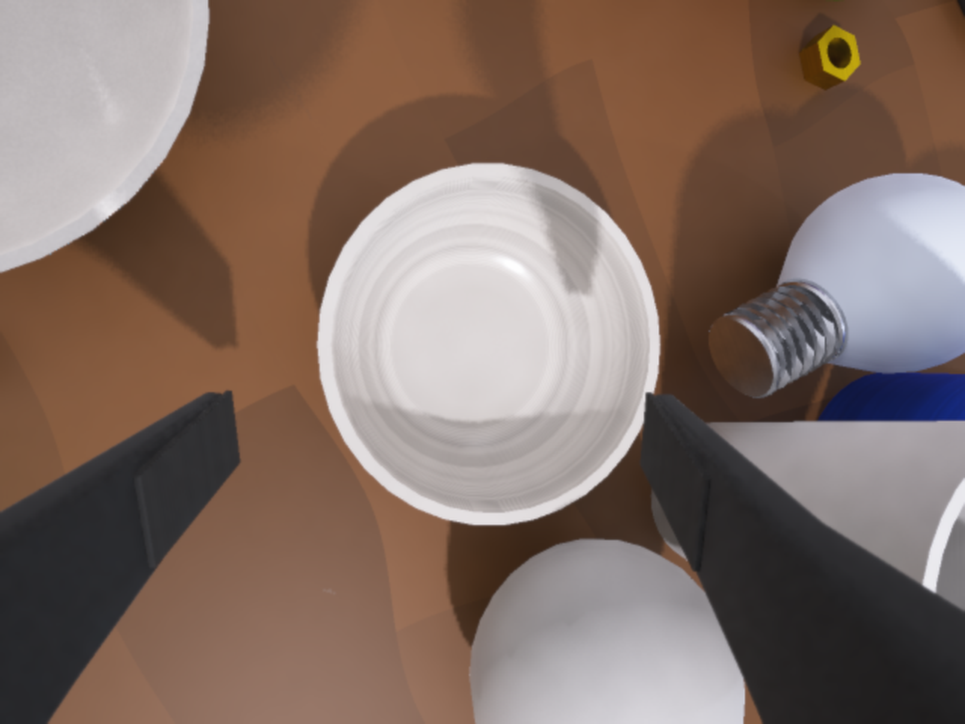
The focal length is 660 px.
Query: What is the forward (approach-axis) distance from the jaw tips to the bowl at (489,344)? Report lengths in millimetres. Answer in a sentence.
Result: The remaining forward travel before the fingers are even with the bowl at (489,344) is 52 mm.
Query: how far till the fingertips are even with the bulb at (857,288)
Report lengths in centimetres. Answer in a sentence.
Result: The approach-axis offset between the TCP and the bulb at (857,288) is 4.6 cm.
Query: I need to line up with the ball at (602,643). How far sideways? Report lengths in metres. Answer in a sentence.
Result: The lateral offset of the ball at (602,643) from the gripper fingertips is 0.035 m to the right.
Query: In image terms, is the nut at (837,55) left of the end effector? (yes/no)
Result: No
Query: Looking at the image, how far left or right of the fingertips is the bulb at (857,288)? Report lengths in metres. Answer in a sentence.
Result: The TCP must translate sideways to align with the bulb at (857,288), by 0.109 m to the right.
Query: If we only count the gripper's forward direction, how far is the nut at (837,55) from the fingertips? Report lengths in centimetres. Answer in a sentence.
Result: The gripper's remaining advance to be level with the nut at (837,55) is 11.8 cm.
